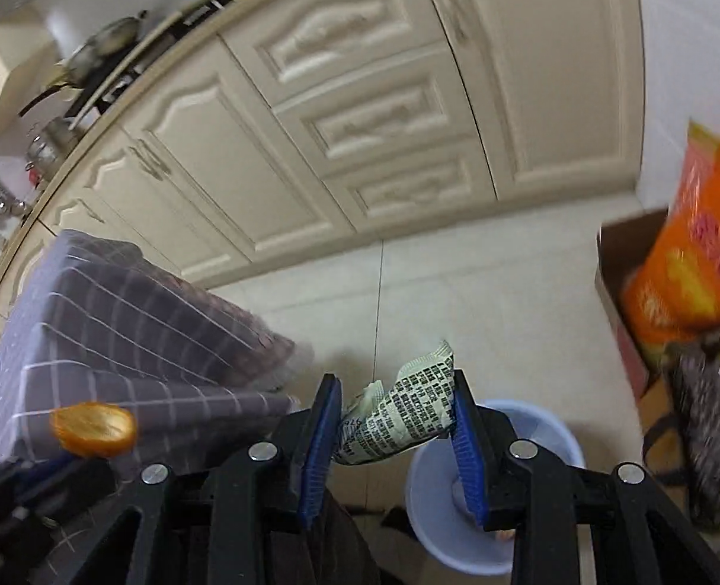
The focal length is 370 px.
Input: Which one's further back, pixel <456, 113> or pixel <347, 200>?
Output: It's pixel <347, 200>.
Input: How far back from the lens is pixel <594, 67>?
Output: I'd estimate 52.6 cm.
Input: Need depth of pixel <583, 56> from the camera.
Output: 51.2 cm, roughly.
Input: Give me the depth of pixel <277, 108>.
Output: I'd say 72.5 cm.
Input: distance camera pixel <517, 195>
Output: 86.7 cm.
